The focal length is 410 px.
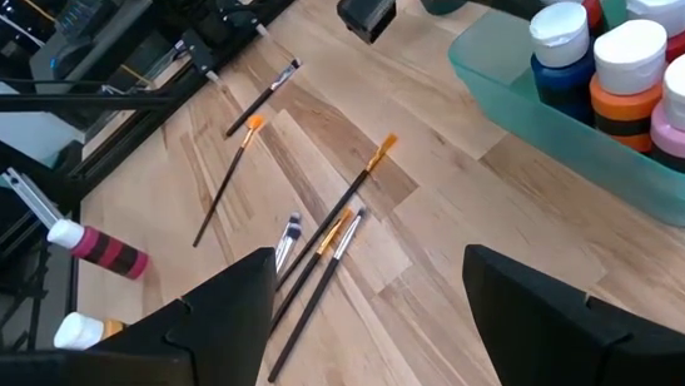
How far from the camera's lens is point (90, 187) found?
26.44 inches

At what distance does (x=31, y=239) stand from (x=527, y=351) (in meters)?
0.827

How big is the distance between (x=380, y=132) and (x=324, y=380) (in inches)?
8.60

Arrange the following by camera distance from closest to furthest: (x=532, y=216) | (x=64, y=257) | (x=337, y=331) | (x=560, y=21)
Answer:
1. (x=560, y=21)
2. (x=532, y=216)
3. (x=337, y=331)
4. (x=64, y=257)

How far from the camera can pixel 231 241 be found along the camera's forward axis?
41.3cm

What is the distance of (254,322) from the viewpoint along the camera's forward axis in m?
0.086

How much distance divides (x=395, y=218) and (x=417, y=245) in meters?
0.032

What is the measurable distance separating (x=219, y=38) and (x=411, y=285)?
1.721ft

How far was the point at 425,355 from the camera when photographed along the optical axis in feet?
0.836

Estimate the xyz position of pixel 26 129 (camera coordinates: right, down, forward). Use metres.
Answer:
(-2.378, -0.476, 2.985)

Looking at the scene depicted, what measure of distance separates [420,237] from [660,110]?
16.5 centimetres

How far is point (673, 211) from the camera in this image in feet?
0.687

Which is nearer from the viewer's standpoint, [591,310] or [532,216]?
[591,310]

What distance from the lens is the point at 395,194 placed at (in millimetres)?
335

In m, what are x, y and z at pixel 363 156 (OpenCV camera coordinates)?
(0.020, -0.034, 0.379)

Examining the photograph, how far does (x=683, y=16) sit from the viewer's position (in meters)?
0.182

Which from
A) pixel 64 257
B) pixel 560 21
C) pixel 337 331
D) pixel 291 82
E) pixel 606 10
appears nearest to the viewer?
pixel 560 21

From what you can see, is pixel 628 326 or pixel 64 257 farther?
pixel 64 257

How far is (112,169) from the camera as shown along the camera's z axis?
67.0 cm

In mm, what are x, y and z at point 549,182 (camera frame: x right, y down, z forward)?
(139, -7, 273)

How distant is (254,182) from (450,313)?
10.36 inches

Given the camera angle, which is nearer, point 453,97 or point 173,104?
point 453,97

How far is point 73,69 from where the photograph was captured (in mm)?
905
